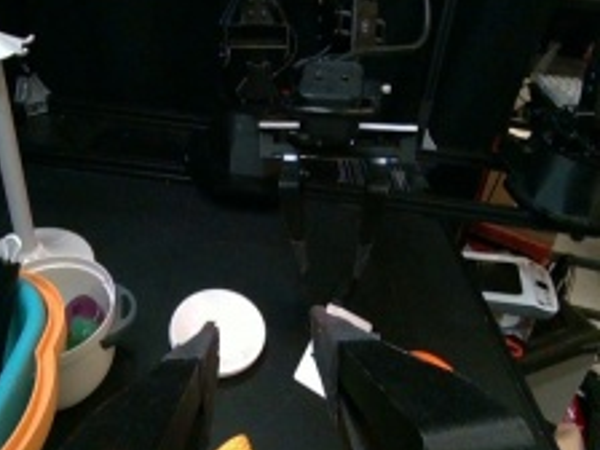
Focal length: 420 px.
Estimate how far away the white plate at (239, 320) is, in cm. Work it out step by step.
Actual size ≈ 10.0 cm
Opposite edges: (183, 303), (259, 354)
Size in pixels = sqrt((259 - 183)^2 + (354 - 303)^2) = 92 px
Depth = focal length * actual size / size in pixels = 420 * 10.0 / 92 = 45.7 cm
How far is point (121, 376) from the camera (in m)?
0.42
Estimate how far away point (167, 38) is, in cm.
81.4
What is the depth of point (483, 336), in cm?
50.0
